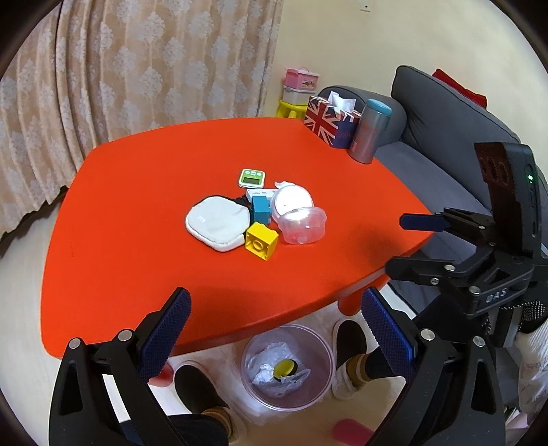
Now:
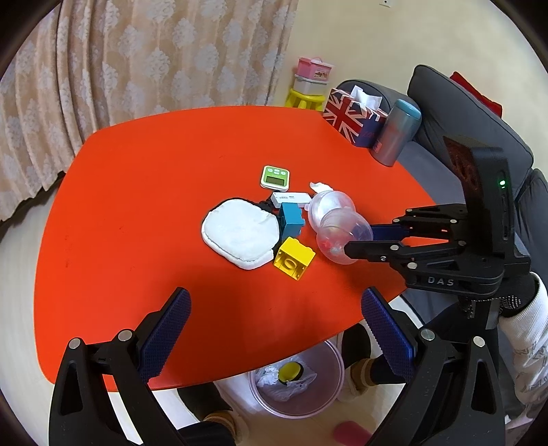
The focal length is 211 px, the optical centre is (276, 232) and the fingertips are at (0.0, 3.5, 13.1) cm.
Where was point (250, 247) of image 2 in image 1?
[224, 232]
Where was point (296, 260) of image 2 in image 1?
[261, 241]
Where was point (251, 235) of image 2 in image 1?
[225, 223]
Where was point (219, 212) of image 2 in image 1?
[200, 206]
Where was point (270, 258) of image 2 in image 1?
[241, 242]
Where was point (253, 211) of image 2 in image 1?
[229, 205]
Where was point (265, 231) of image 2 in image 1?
[238, 220]
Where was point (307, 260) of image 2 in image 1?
[270, 239]
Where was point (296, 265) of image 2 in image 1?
[262, 245]
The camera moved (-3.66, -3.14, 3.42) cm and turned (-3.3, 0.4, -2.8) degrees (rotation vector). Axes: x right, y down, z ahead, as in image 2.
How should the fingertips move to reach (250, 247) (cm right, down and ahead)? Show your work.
In image 1: (224, 232)
Lens distortion: small
Corrected for the turn = (224, 232) rotated by (3.3, -0.4, 2.8) degrees = (223, 217)
Shift in y = 217 − 247 = -30 px
Pixels from centre = 217 − 232 = -15 px
Depth = (focal length × move down − pixels from centre × move ahead) / shift = (211 × (-3.14) − (-15) × 3.42) / (-30) = (-662.54 − (-51.3)) / (-30) = -611.24 / (-30) = 20.4 cm
Right of the camera = (x − centre x) × depth / focal length = (250 − 276) × 20.4 / 211 = -2.5 cm
Down from the camera = (y − centre y) × depth / focal length = (247 − 232) × 20.4 / 211 = 1.5 cm
From the fingertips = (right, down, depth) − fingertips = (-2.5, 1.5, 20.4) − (0.0, 3.5, 13.1) = (-2.5, -2.0, 7.3) cm
If I closed now, would that point be between the fingertips? no
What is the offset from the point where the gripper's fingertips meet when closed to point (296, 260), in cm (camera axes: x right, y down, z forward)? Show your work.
In image 1: (261, 241)
Lens distortion: small
Corrected for the turn = (261, 241) rotated by (3.3, -0.4, 2.8) degrees = (259, 228)
Shift in x = 259 − 296 = -37 px
Pixels from centre = 259 − 276 = -17 px
Depth = (focal length × move right − pixels from centre × move ahead) / shift = (211 × (-3.66) − (-17) × 3.42) / (-37) = (-772.26 − (-58.14)) / (-37) = -714.12 / (-37) = 19.3 cm
Right of the camera = (x − centre x) × depth / focal length = (296 − 276) × 19.3 / 211 = 1.8 cm
Down from the camera = (y − centre y) × depth / focal length = (260 − 232) × 19.3 / 211 = 2.6 cm
From the fingertips = (right, down, depth) − fingertips = (1.8, 2.6, 19.3) − (0.0, 3.5, 13.1) = (1.8, -0.9, 6.2) cm
If I closed now, would that point be between the fingertips? no
